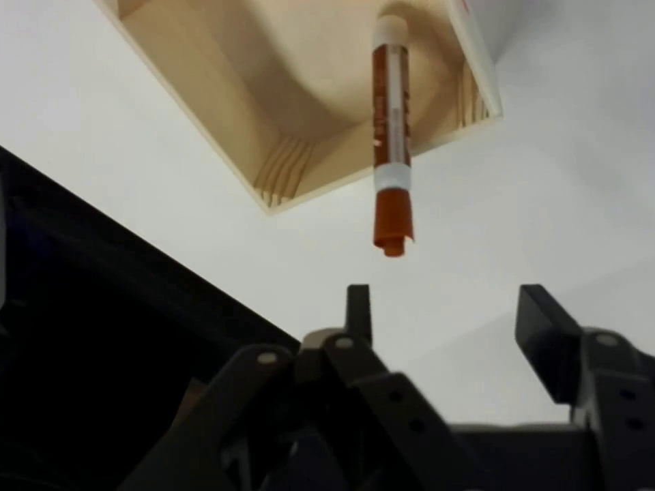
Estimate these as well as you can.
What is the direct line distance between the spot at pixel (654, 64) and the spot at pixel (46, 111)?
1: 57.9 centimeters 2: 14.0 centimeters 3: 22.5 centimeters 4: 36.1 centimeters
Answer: 4
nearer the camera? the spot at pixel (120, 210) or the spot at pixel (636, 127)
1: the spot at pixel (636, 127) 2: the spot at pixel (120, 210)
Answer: 1
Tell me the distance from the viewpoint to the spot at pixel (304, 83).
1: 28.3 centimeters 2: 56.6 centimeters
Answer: 1
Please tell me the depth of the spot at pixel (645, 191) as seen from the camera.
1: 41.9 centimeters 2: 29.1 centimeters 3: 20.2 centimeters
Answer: 2
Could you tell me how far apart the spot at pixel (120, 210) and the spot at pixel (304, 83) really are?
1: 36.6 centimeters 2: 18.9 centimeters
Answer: 2
